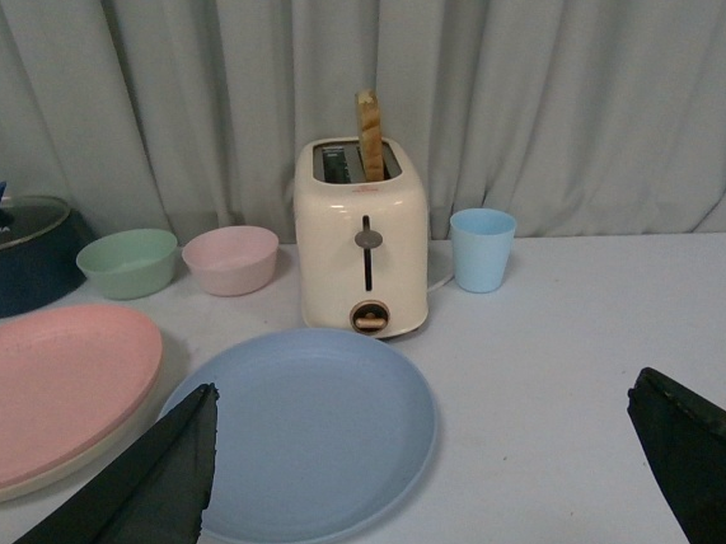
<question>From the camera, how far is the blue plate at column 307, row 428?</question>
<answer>Around 16.9 inches</answer>
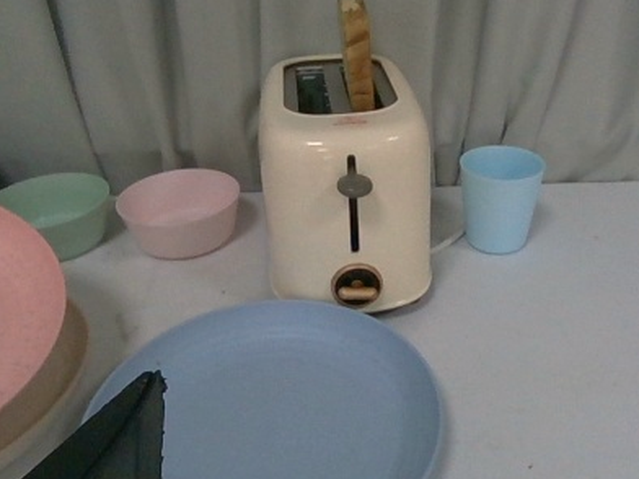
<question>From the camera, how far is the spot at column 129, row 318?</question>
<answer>Around 21.8 inches</answer>
